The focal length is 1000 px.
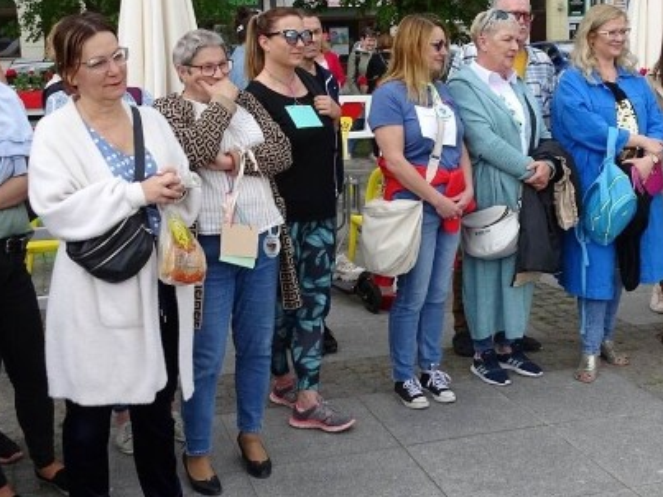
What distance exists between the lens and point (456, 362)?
19.1 feet

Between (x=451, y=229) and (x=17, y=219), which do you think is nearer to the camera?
(x=17, y=219)

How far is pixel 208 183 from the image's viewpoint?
12.9 ft

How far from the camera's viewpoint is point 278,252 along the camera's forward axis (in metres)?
4.14

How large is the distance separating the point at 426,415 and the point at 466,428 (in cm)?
25

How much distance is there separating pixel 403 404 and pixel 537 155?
4.83ft

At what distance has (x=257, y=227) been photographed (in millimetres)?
3944

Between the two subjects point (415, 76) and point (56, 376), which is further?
point (415, 76)

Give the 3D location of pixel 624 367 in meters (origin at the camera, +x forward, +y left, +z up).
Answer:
(5.58, -1.64, -0.67)

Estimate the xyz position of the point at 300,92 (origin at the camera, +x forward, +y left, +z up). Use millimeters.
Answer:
(4315, 134, 674)

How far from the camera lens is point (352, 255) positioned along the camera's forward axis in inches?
222

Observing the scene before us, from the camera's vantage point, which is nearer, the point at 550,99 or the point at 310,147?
the point at 310,147

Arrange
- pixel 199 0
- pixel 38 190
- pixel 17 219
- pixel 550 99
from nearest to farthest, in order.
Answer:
pixel 38 190 → pixel 17 219 → pixel 550 99 → pixel 199 0

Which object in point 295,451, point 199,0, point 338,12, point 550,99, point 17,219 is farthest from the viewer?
point 338,12

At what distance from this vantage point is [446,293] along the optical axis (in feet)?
16.7

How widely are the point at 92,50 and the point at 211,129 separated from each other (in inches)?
26.1

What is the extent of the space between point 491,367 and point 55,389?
107 inches

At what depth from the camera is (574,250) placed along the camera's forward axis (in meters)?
5.39

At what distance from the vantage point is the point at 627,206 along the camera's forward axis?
5118 mm

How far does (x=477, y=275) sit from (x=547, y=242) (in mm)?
404

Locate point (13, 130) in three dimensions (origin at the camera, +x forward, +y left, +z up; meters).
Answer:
(3.81, 1.20, 0.45)

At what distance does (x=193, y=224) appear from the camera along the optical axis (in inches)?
153

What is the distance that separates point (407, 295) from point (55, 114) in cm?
225
